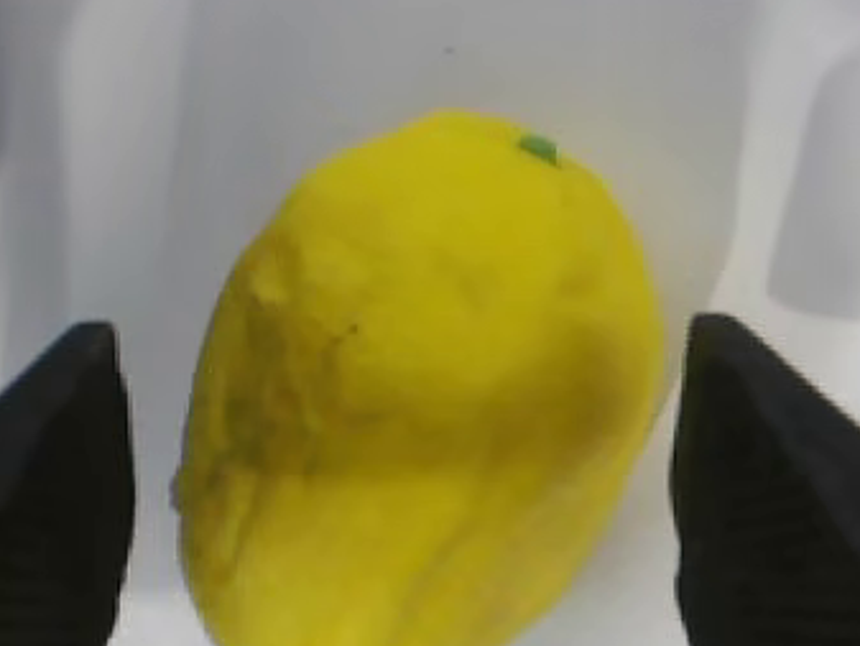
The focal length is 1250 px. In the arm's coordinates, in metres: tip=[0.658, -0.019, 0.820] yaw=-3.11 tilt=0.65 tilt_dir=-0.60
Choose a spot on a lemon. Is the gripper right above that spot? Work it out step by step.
Lemon: at (419, 404)
Going straight down, the gripper lands at: (400, 402)
Offset right in the image ~ 0.002 m
Offset up in the image ~ -0.001 m
Image right, in the arm's axes = (cos(yaw), sin(yaw)) = (cos(-3.11), sin(-3.11)) = (-1.000, -0.032)
Image up, in the arm's axes = (-sin(yaw), cos(yaw)) = (0.032, -1.000)
Move = offset right * image right + offset up * image up = 0.002 * (-1.000, -0.032) + (-0.001) * (0.032, -1.000) = (-0.002, 0.001) m
Goal = tip + move = (0.658, -0.019) + (-0.002, 0.001) = (0.656, -0.018) m
Distance to move = sqrt((-0.002)**2 + 0.001**2) = 0.002 m
Lined up (within 0.02 m)? 0.002 < 0.02, so yes
